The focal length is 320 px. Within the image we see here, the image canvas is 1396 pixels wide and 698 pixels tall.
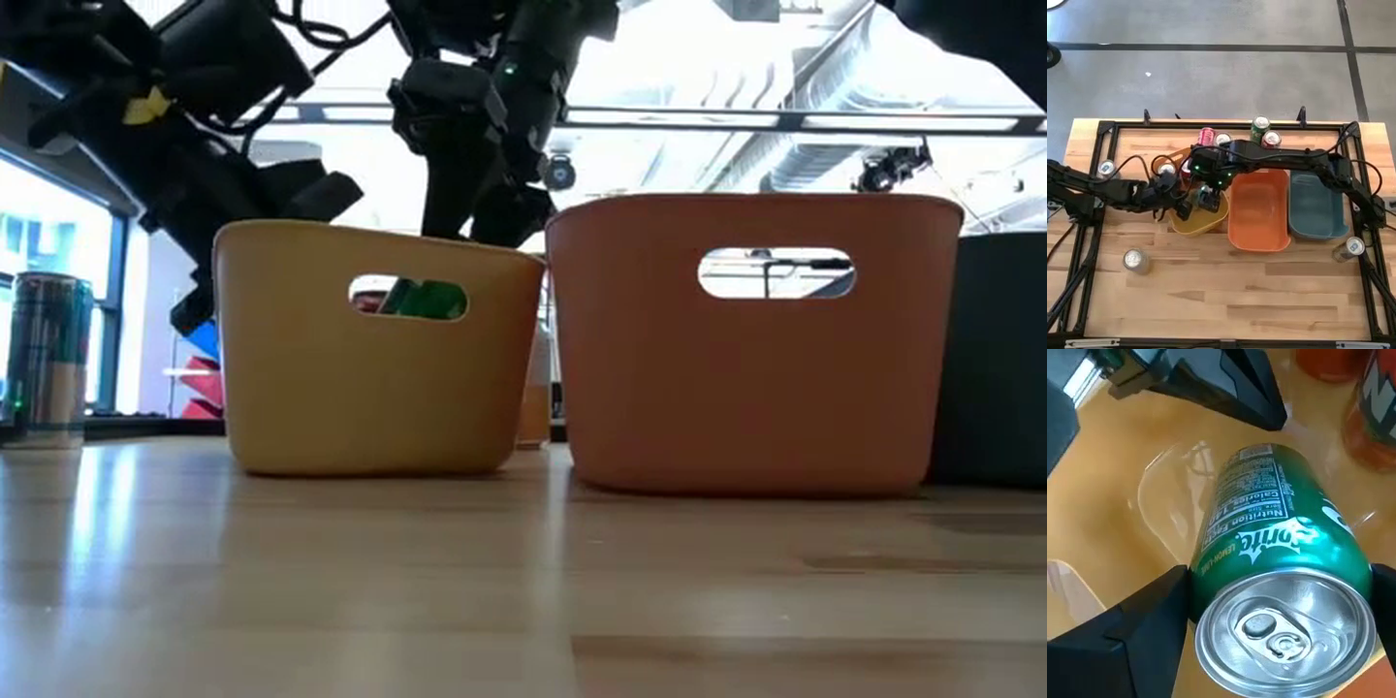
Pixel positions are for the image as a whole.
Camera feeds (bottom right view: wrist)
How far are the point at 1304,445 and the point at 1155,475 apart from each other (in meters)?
0.12

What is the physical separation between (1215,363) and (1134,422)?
114 millimetres

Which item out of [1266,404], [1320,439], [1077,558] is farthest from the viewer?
[1320,439]

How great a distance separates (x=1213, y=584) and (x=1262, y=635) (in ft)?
0.07

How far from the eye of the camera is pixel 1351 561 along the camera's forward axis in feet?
0.28

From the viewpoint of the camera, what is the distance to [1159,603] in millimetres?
76

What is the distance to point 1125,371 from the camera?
0.11 meters

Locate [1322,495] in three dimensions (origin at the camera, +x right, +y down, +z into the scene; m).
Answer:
(0.038, -0.011, 0.113)

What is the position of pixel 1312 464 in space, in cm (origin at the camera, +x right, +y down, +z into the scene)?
(6.7, -4.3, 22.5)

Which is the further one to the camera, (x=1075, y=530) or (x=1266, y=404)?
(x=1075, y=530)

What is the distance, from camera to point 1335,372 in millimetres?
202

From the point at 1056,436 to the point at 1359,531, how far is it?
0.19 m

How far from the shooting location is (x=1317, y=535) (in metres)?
0.09

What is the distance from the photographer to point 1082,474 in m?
0.22

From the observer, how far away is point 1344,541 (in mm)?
89

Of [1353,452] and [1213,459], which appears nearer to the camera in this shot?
[1353,452]

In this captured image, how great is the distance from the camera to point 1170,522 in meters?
0.25
